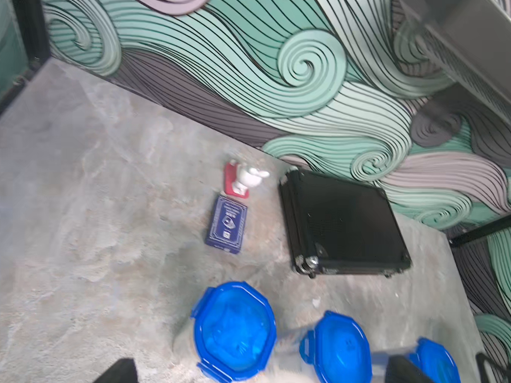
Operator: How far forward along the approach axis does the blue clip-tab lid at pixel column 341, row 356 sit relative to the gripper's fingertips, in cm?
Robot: about 13.0 centimeters
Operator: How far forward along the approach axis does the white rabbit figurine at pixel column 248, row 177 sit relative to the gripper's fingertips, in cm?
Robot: about 37.1 centimeters
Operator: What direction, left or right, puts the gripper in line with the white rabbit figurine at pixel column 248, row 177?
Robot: left
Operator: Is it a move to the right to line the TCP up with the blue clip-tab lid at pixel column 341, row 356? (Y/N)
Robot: Y
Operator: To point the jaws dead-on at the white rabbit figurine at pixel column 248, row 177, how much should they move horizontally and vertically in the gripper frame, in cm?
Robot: 1.9 centimeters to the left, 4.8 centimeters down
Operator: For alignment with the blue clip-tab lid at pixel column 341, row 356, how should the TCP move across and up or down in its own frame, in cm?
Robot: 9.4 centimeters to the right, 17.0 centimeters down
